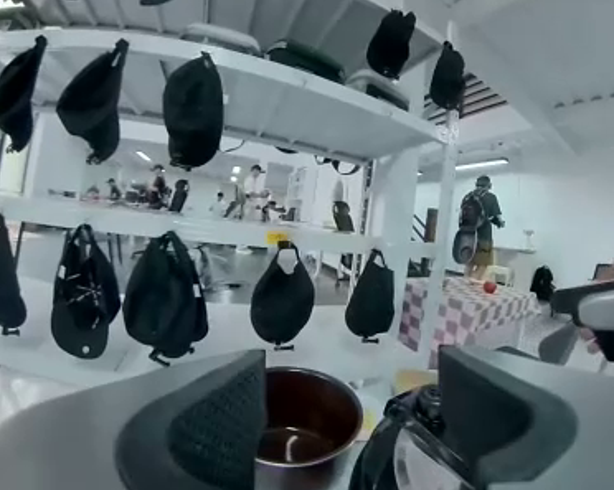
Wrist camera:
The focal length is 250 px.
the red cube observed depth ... red cube not visible
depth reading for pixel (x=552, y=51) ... 118.7 centimeters
